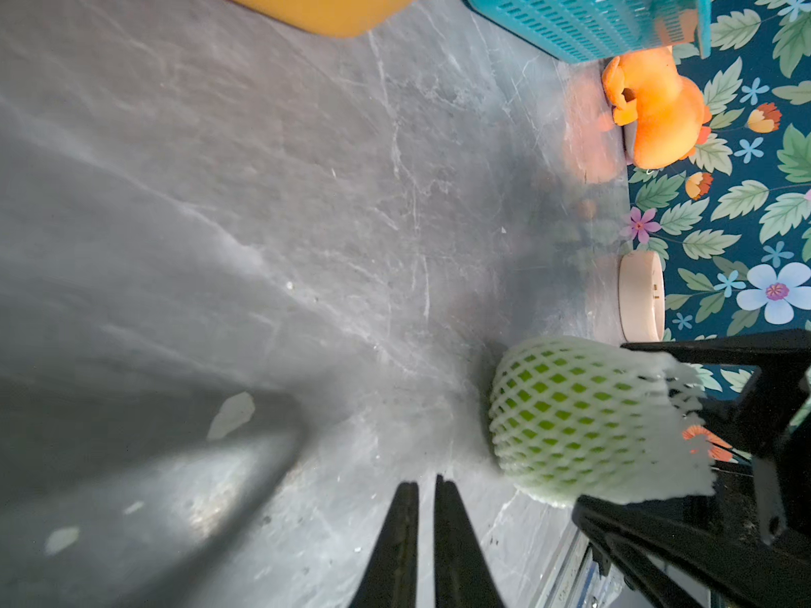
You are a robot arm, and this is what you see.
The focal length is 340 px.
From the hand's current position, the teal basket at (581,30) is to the right.
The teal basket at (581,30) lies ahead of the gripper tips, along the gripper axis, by 0.230 metres.
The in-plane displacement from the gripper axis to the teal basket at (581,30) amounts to 0.105 metres right and 0.142 metres up.
